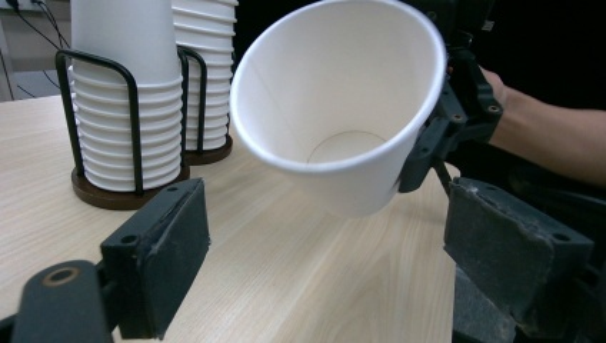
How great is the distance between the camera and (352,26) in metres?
0.136

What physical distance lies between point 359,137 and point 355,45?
0.055m

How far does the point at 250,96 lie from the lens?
13.5 centimetres

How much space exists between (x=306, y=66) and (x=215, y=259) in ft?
0.546

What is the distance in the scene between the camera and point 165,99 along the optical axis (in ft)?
0.833

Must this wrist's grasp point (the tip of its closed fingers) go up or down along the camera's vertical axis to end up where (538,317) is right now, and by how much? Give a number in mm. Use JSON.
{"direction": "down", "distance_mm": 26}

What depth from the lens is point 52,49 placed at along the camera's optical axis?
1204mm

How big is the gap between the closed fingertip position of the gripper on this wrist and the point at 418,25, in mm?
70

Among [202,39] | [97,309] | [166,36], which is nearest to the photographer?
[97,309]

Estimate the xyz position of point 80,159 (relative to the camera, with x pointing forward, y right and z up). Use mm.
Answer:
(266, -191, 10)

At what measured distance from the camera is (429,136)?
152 millimetres

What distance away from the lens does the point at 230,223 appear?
0.283m

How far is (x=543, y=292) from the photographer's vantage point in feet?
0.216

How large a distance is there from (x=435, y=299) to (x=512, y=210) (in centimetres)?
20.6

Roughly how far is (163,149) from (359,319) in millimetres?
213

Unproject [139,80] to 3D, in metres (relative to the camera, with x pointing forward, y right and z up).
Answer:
(0.233, -0.122, 0.068)

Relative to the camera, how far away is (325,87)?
0.162m

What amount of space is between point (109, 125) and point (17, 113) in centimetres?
25.2

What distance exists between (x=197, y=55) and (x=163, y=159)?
0.103 metres

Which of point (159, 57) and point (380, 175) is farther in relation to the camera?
point (159, 57)

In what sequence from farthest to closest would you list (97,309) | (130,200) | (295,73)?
1. (130,200)
2. (295,73)
3. (97,309)

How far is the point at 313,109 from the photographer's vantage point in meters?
0.169

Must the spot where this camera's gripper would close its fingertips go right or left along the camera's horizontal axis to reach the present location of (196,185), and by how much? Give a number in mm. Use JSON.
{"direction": "left", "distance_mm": 41}

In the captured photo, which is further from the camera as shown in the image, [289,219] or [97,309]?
[289,219]

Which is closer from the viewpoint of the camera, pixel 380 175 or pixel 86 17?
pixel 380 175

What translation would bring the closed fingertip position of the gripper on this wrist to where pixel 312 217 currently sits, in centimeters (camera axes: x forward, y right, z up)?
(20.1, 0.0, -4.1)

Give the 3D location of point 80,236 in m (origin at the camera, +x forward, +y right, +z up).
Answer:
(0.236, -0.170, -0.051)
